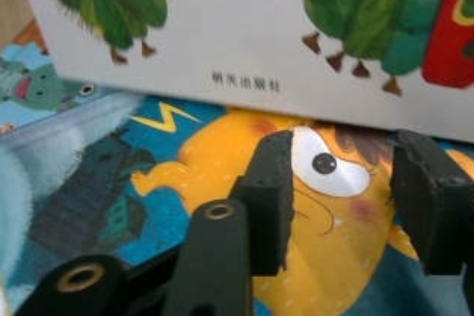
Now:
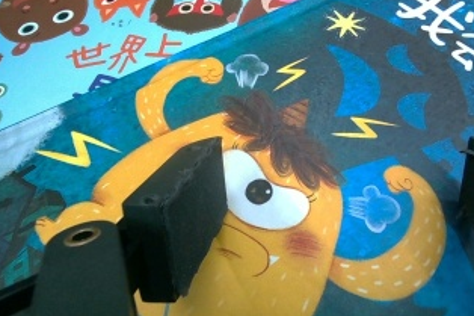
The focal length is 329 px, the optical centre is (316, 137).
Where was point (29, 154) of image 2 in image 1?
[124, 119]
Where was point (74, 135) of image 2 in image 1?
[162, 105]
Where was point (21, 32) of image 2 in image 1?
hidden
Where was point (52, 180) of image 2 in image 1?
[143, 141]
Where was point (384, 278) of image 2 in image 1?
hidden
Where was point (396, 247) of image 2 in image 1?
hidden
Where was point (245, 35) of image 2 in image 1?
hidden
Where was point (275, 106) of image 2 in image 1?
hidden
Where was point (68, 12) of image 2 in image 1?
hidden
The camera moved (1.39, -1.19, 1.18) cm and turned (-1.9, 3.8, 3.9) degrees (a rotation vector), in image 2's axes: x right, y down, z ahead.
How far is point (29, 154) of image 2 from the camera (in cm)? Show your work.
Same point in image 1: (124, 119)
Lens distortion: small
Without the rotation = (124, 119) rotated by (1.9, -3.8, -3.9) degrees = (92, 121)
Disparity in x = 92 - 29 = 63 px
Pixels from centre = 92 - 316 = -224 px
Depth = (focal length · move right - pixels from centre · move ahead) / disparity = (329 · 1.39 - (-224) · 1.18) / 63 = (457.31 - (-264.32)) / 63 = 721.63 / 63 = 11.5 cm
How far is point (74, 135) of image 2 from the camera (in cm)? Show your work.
Same point in image 1: (162, 105)
Lens distortion: small
Without the rotation = (162, 105) rotated by (1.9, -3.8, -3.9) degrees = (132, 104)
Disparity in x = 132 - 74 = 58 px
Pixels from centre = 132 - 316 = -184 px
Depth = (focal length · move right - pixels from centre · move ahead) / disparity = (329 · 1.39 - (-184) · 1.18) / 58 = (457.31 - (-217.12)) / 58 = 674.43 / 58 = 11.6 cm
